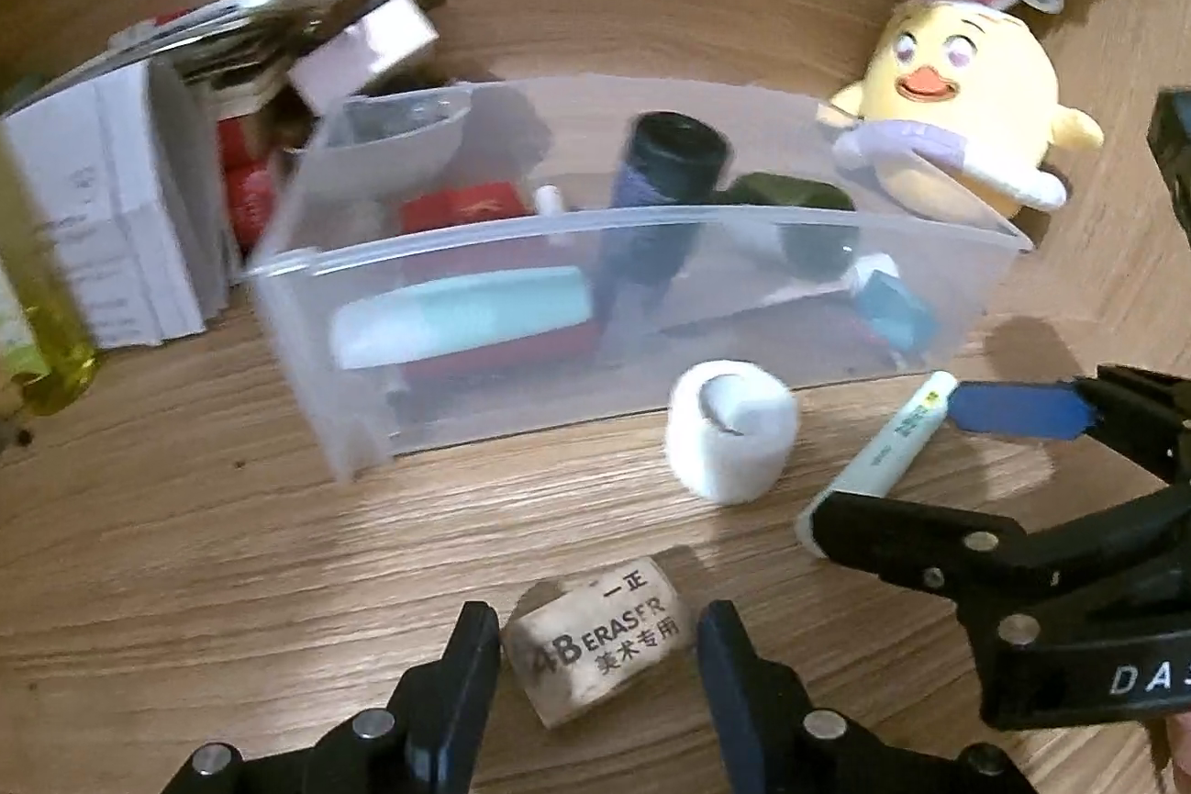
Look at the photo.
Q: In the camera's image, would moving the white gauze roll seen at (710, 455) straight to the right head it toward the yellow bunny-eared plush seen at (955, 65)?
A: yes
Q: Were both items moved onto the same ray from the camera without changing their distances, which would be the occluder, the white gauze roll seen at (710, 455) or the yellow bunny-eared plush seen at (955, 65)?
A: the white gauze roll
Q: Scanning the image from right to left, is the white gauze roll seen at (710, 455) passed before the yellow bunny-eared plush seen at (955, 65)?
A: no
Q: Plotting raw top-origin pixel (x, y) centers on a standard y-up chart, which point sits nearer the chart's top, the pale glue stick seen at (873, 472) or the yellow bunny-eared plush seen at (955, 65)?
A: the pale glue stick
Q: With only the camera's flash as light, would the white gauze roll seen at (710, 455) receive more flash light than the yellow bunny-eared plush seen at (955, 65)?
A: yes
